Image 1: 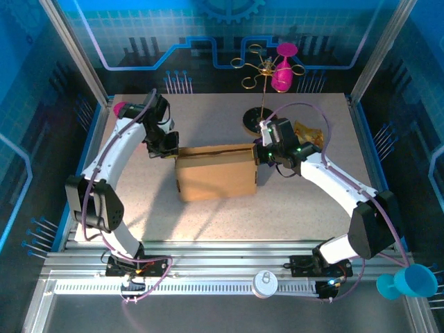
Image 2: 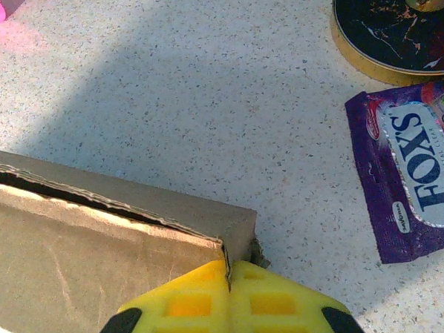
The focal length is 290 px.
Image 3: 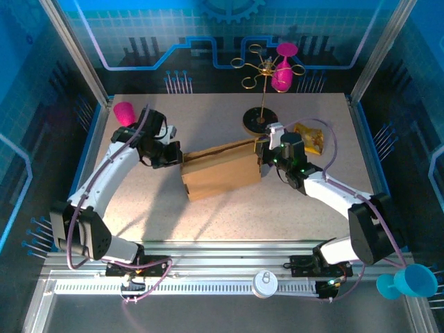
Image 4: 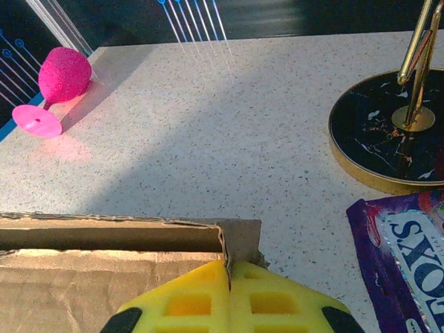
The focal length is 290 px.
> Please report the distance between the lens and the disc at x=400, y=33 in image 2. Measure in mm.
The disc at x=400, y=33 in image 2 lies at roughly 242 mm from the camera.
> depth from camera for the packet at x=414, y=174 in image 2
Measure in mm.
The estimated depth of the packet at x=414, y=174 in image 2 from the camera is 205 mm.
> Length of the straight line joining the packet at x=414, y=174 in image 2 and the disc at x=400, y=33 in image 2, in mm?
Going straight from the packet at x=414, y=174 in image 2 to the disc at x=400, y=33 in image 2 covers 124 mm.
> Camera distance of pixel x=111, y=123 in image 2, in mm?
The image puts pixel x=111, y=123 in image 2 at a depth of 325 mm.
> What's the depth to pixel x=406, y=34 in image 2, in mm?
The estimated depth of pixel x=406, y=34 in image 2 from the camera is 240 mm.
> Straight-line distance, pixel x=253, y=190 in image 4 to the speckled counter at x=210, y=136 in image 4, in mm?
Measured in 3D, the distance from pixel x=253, y=190 in image 4 to the speckled counter at x=210, y=136 in image 4 is 110 mm.
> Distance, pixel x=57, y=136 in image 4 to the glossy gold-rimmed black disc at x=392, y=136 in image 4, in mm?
A string stretched from pixel x=57, y=136 in image 4 to the glossy gold-rimmed black disc at x=392, y=136 in image 4 would measure 521 mm.
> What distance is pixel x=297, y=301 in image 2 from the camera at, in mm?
The distance from the camera to pixel x=297, y=301 in image 2 is 66 mm.
